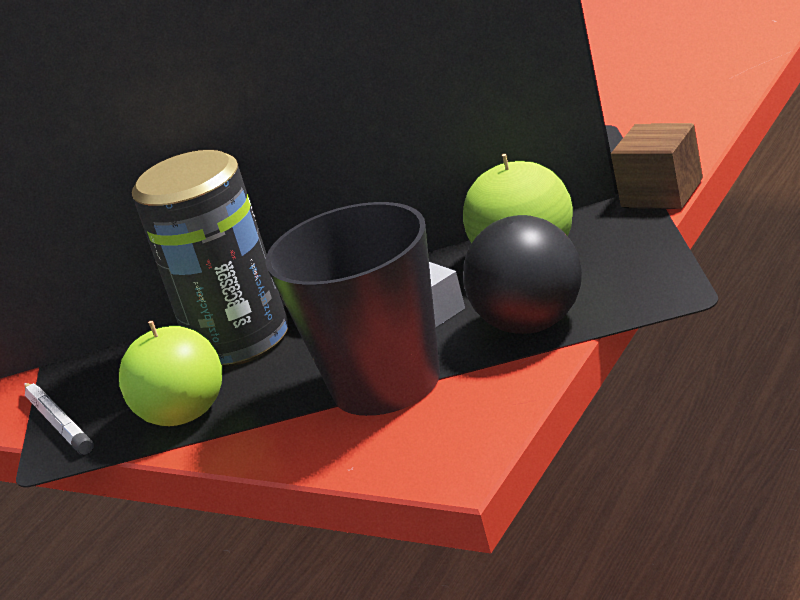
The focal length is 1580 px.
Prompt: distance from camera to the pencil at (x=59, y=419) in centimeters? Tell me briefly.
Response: The depth is 95.4 centimetres.

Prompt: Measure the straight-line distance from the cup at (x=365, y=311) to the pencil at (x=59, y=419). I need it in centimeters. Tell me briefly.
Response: I'd say 22.6 centimetres.

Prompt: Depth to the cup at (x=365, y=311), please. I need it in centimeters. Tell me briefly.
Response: It's 84.6 centimetres away.

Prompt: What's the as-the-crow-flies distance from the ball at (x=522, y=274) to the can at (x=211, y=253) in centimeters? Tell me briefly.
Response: ~18.9 centimetres

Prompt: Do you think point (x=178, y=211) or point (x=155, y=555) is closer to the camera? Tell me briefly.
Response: Point (x=178, y=211).

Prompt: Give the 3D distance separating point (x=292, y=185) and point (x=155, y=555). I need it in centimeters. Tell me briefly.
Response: My estimate is 138.0 centimetres.

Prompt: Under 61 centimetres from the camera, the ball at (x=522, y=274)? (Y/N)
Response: N

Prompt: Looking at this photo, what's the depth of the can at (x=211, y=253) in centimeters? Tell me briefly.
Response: About 93.9 centimetres from the camera.

